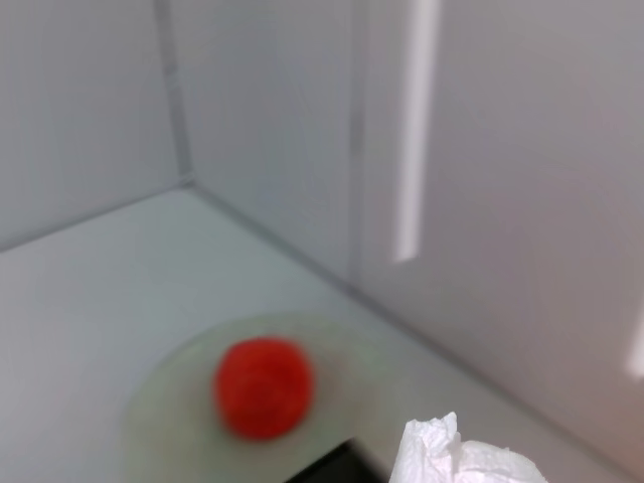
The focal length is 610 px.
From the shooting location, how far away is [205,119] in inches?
30.99

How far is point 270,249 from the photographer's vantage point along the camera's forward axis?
78.2cm

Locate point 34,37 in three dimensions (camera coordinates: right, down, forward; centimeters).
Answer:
(-36.7, -25.6, 76.8)

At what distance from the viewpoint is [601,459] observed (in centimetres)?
49.8

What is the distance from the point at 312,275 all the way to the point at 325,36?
0.282 metres

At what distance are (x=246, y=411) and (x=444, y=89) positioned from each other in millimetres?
311

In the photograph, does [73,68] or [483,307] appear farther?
[73,68]

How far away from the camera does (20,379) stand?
2.035 feet

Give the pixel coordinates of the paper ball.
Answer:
(458, 455)

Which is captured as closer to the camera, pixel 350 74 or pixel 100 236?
pixel 350 74

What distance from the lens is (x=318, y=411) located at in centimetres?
55.5

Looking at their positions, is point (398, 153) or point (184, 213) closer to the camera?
point (398, 153)

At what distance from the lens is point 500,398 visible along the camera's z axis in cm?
55.3

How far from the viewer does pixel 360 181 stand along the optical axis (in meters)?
0.586

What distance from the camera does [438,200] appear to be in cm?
51.6

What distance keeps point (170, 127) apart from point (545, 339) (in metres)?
0.616

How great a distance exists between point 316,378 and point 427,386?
10.5cm

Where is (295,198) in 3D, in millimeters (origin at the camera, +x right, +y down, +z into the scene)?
(-38, -50, 685)
